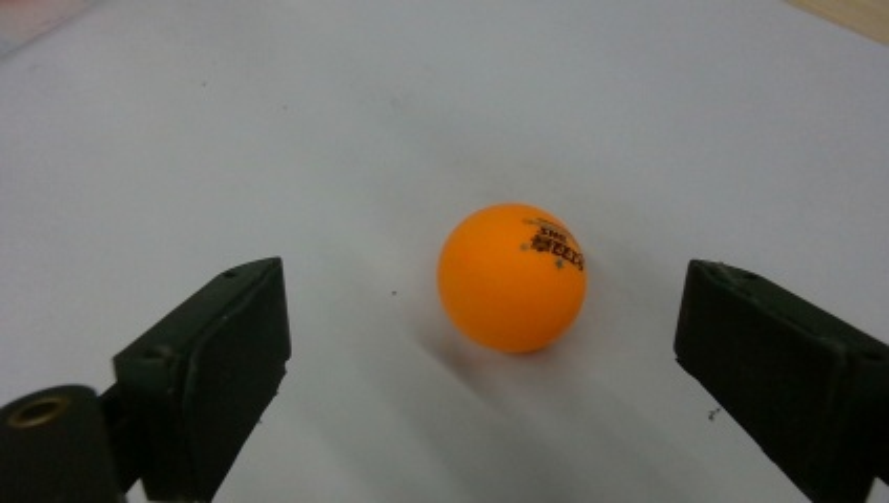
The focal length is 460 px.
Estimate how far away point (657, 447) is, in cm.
12.2
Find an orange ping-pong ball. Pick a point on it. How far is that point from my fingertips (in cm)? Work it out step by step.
Where the fingertips would meet: pixel (480, 277), depth ≈ 11.2 cm
Orange ping-pong ball: pixel (512, 277), depth ≈ 10.5 cm
Ahead = object depth - fingertip depth = 10.5 - 11.2 = -0.7 cm
Right of the fingertips ≈ 0.7 cm
Down from the fingertips ≈ 0.0 cm
Total distance = sqrt(ahead^2 + right^2 + down^2) = sqrt((-0.7)^2 + 0.7^2 + 0.0^2) = 1.0 cm
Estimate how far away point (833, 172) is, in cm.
15.5
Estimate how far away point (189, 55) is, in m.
0.19
